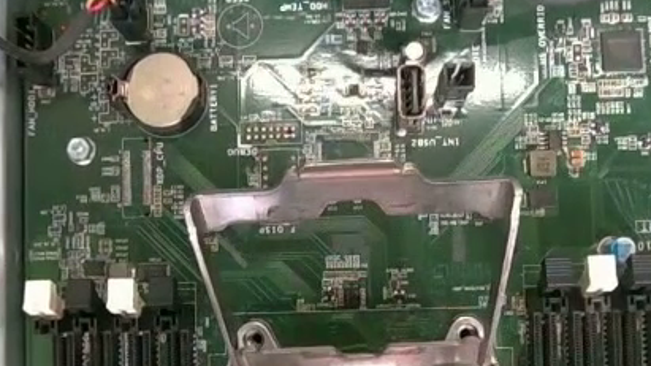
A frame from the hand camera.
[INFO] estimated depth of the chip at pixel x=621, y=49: 0.17 m.
